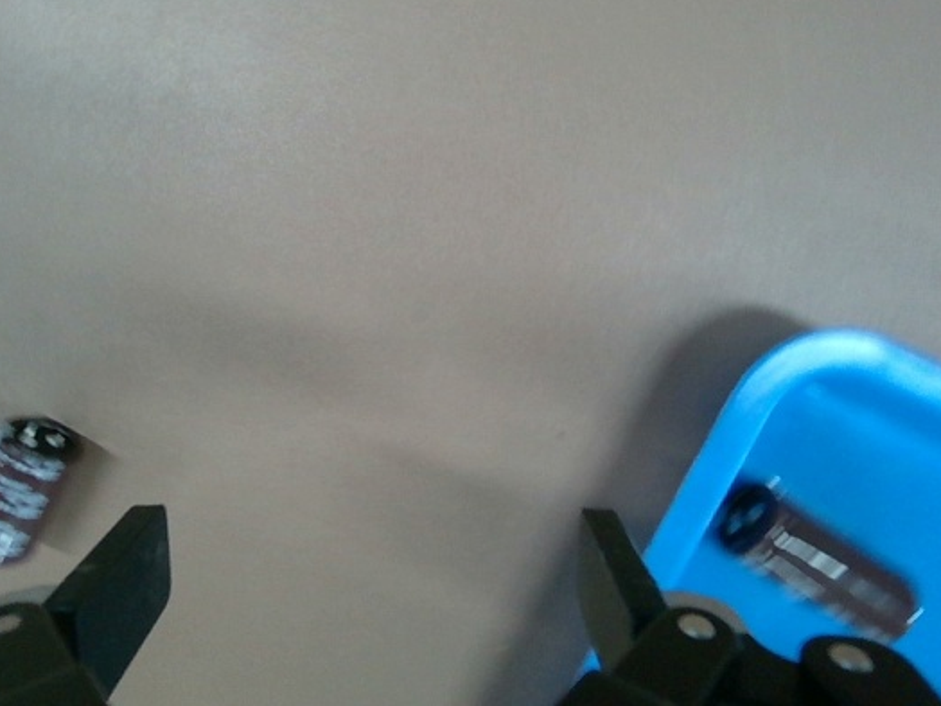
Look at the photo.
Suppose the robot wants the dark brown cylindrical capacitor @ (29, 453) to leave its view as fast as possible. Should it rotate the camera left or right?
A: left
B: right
B
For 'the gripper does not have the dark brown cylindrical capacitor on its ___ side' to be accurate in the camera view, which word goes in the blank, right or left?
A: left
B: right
B
